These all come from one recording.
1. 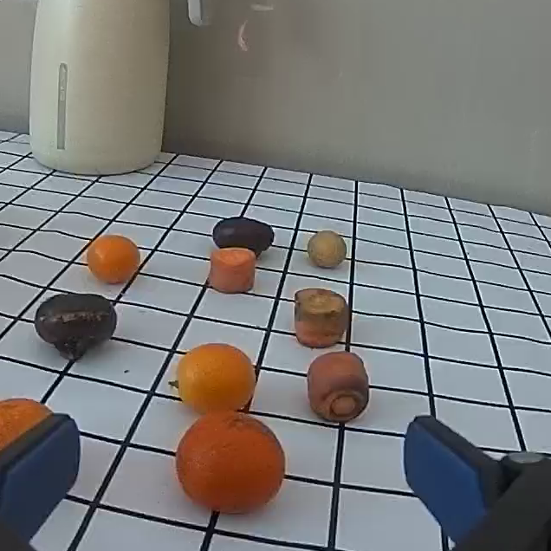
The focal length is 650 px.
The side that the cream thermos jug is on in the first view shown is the left.
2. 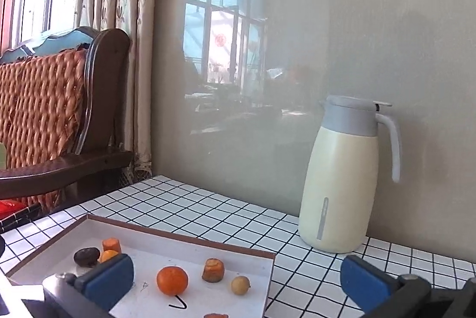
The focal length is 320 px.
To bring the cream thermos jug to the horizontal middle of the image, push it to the left.
